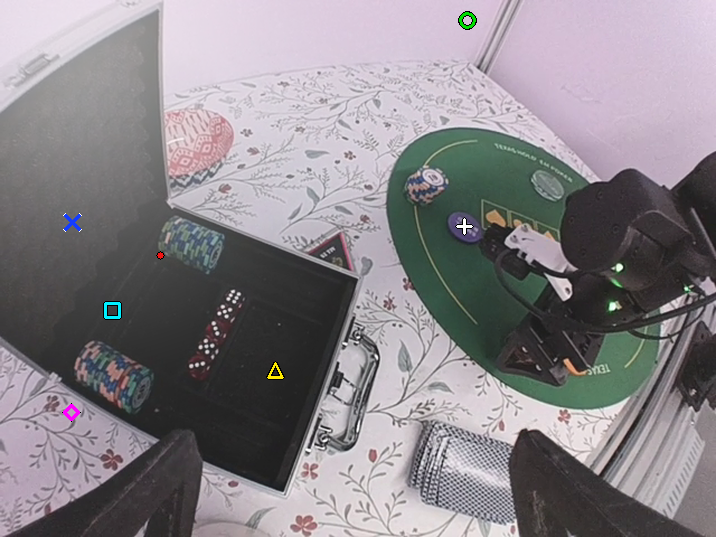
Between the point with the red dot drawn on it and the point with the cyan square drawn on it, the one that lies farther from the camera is the point with the red dot drawn on it.
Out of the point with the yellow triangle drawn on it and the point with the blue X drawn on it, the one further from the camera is the point with the yellow triangle drawn on it.
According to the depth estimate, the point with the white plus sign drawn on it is 45.8 cm from the camera.
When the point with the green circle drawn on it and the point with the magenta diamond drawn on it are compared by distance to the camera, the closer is the point with the magenta diamond drawn on it.
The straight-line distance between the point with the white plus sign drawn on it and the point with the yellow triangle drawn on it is 28.7 cm.
